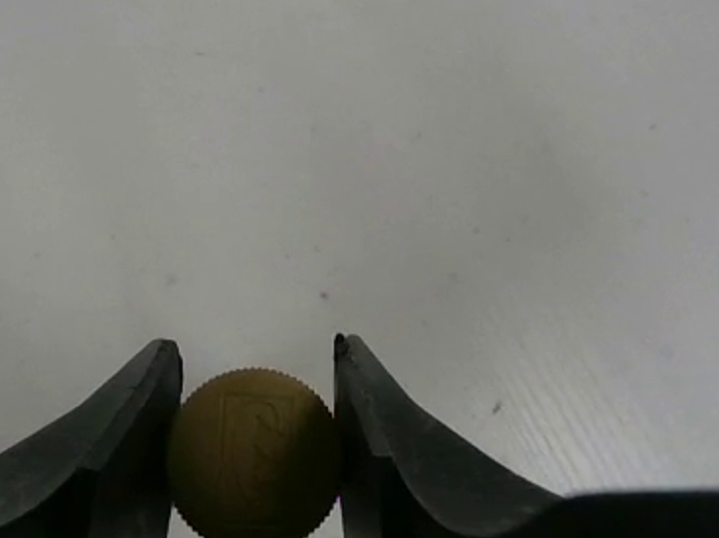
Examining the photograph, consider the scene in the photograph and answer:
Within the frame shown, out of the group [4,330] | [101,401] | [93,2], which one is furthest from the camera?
[93,2]

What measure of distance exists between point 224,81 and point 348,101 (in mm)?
49

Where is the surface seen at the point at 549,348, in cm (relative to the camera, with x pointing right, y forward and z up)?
(6.6, 28.1, -2.8)

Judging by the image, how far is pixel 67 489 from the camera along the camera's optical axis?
0.250 ft

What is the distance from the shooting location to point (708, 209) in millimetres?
300

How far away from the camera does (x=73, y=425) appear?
9.8cm

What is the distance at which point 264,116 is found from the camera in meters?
0.29

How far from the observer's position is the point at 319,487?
0.374 ft

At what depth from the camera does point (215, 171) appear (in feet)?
0.94

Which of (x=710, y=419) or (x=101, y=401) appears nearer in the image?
(x=101, y=401)

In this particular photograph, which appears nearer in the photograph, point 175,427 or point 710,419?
point 175,427

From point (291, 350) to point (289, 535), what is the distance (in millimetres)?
162

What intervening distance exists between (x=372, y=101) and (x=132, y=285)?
0.12 m

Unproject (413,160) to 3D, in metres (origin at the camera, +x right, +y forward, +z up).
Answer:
(0.020, 0.296, 0.041)

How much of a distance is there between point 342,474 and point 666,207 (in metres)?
0.22

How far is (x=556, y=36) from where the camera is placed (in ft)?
1.03

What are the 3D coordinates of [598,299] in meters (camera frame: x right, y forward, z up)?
(0.085, 0.288, -0.011)

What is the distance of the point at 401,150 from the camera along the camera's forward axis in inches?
11.67

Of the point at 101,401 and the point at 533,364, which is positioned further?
the point at 533,364

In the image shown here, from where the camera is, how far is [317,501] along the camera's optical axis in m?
0.11

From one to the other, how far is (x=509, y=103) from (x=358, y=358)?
0.654ft

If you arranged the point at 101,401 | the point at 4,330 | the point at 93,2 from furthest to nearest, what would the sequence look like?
1. the point at 93,2
2. the point at 4,330
3. the point at 101,401
